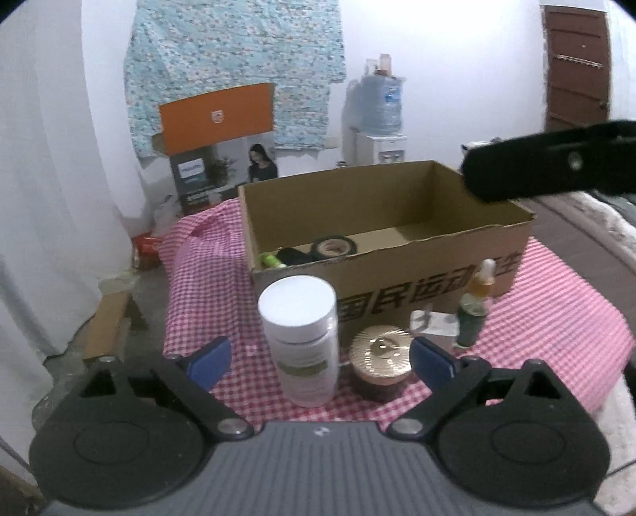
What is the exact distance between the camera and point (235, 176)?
1.100 m

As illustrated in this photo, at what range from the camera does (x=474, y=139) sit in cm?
194.4

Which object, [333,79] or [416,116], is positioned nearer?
[333,79]

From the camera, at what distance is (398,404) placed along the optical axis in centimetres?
22.5

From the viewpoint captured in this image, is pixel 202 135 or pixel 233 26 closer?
pixel 202 135

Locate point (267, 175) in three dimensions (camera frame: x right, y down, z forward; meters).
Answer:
(-0.209, -0.381, 1.161)

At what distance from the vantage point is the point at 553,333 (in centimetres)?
25.9

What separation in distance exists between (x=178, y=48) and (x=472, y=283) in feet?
5.808

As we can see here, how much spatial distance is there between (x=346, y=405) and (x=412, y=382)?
0.062 m

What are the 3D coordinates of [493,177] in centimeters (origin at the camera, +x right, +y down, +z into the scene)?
(6.4, -3.4, 9.3)

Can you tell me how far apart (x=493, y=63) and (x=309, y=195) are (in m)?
2.376

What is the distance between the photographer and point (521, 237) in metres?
0.268

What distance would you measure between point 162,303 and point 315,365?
102.7 centimetres

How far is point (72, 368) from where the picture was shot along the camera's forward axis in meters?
0.781

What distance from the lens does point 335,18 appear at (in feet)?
4.225

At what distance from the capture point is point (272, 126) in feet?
3.449

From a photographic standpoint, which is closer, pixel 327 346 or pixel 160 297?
pixel 327 346

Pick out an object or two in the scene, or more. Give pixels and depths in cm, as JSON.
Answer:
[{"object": "cloth", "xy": [207, 286], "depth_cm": 36.7}]
